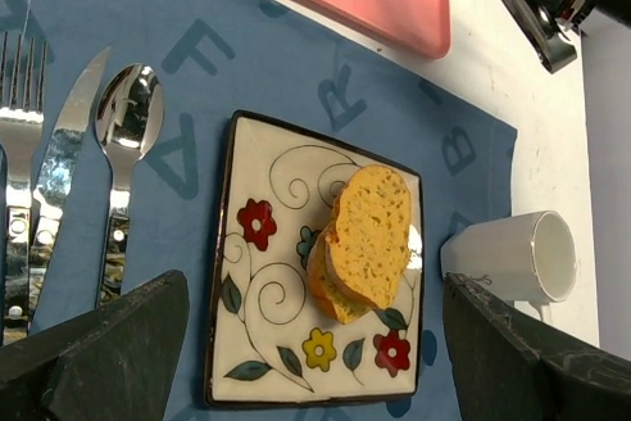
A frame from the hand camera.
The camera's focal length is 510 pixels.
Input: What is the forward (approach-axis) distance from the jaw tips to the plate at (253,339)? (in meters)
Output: 0.086 m
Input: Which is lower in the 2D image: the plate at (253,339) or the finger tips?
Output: the plate at (253,339)
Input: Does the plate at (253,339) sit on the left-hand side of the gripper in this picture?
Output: yes
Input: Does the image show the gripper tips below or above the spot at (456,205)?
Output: below
